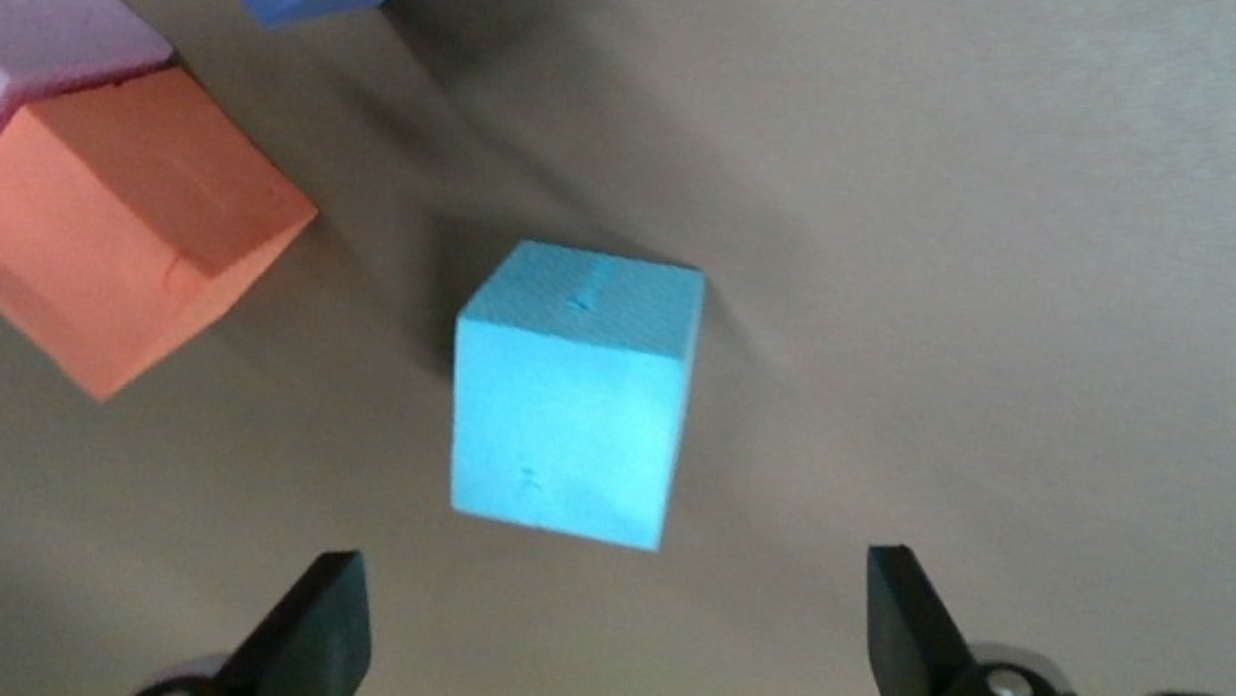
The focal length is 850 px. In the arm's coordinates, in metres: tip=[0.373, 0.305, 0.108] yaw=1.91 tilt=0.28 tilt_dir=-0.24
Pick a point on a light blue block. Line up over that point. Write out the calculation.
Light blue block: at (574, 341)
Going straight down, the gripper lands at: (661, 419)
Gap right in the image ~ -0.022 m
Gap up in the image ~ 0.019 m
Image right, in the arm's axes = (cos(yaw), sin(yaw)) = (cos(1.91), sin(1.91)) = (-0.333, 0.943)
Image up, in the arm's axes = (-sin(yaw), cos(yaw)) = (-0.943, -0.333)
Move = gap right * image right + gap up * image up = -0.022 * (-0.333, 0.943) + 0.019 * (-0.943, -0.333) = (-0.011, -0.027) m
Goal = tip + move = (0.373, 0.305) + (-0.011, -0.027) = (0.362, 0.278) m
Length of the move = sqrt((-0.011)**2 + (-0.027)**2) = 0.029 m
Lined up to begin with (within 0.02 m)? 0.029 >= 0.02, so no
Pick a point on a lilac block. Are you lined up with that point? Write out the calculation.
Lilac block: at (47, 29)
Going straight down, the gripper lands at: (661, 419)
Gap right in the image ~ -0.173 m
Gap up in the image ~ 0.092 m
Image right, in the arm's axes = (cos(yaw), sin(yaw)) = (cos(1.91), sin(1.91)) = (-0.333, 0.943)
Image up, in the arm's axes = (-sin(yaw), cos(yaw)) = (-0.943, -0.333)
Move = gap right * image right + gap up * image up = -0.173 * (-0.333, 0.943) + 0.092 * (-0.943, -0.333) = (-0.029, -0.194) m
Goal = tip + move = (0.373, 0.305) + (-0.029, -0.194) = (0.344, 0.111) m
Length of the move = sqrt((-0.029)**2 + (-0.194)**2) = 0.196 m
Lined up (within 0.02 m)? 0.196 >= 0.02, so no
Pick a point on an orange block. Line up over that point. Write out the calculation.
Orange block: at (126, 214)
Going straight down, the gripper lands at: (661, 419)
Gap right in the image ~ -0.140 m
Gap up in the image ~ 0.048 m
Image right, in the arm's axes = (cos(yaw), sin(yaw)) = (cos(1.91), sin(1.91)) = (-0.333, 0.943)
Image up, in the arm's axes = (-sin(yaw), cos(yaw)) = (-0.943, -0.333)
Move = gap right * image right + gap up * image up = -0.140 * (-0.333, 0.943) + 0.048 * (-0.943, -0.333) = (0.001, -0.148) m
Goal = tip + move = (0.373, 0.305) + (0.001, -0.148) = (0.374, 0.157) m
Length of the move = sqrt(0.001**2 + (-0.148)**2) = 0.148 m
Lined up to begin with (within 0.02 m)? 0.148 >= 0.02, so no
